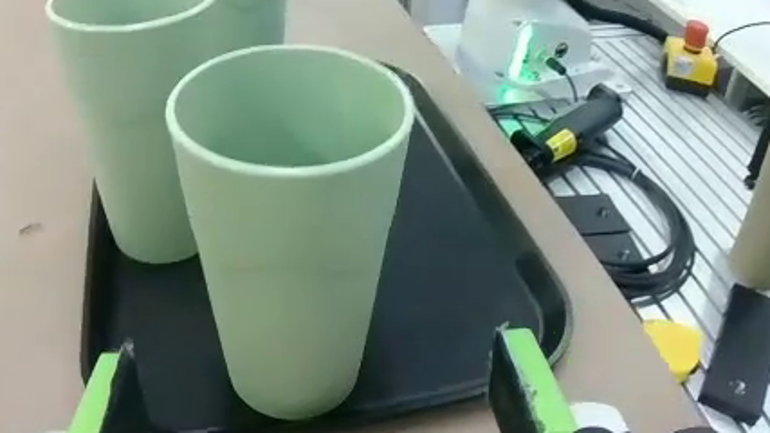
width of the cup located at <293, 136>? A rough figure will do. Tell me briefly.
About 7 cm, judging by the image.
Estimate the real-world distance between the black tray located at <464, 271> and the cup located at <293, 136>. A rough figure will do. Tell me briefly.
Just about 16 cm.
